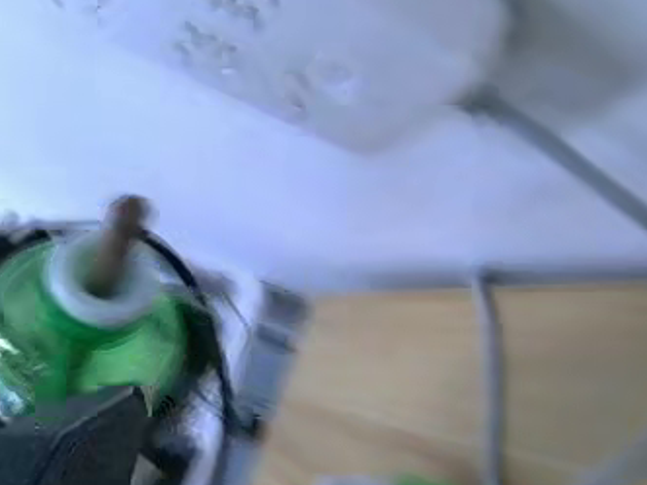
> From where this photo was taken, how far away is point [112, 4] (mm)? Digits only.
229
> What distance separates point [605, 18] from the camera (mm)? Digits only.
233
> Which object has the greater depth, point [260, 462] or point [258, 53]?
point [260, 462]
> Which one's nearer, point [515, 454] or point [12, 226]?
point [12, 226]
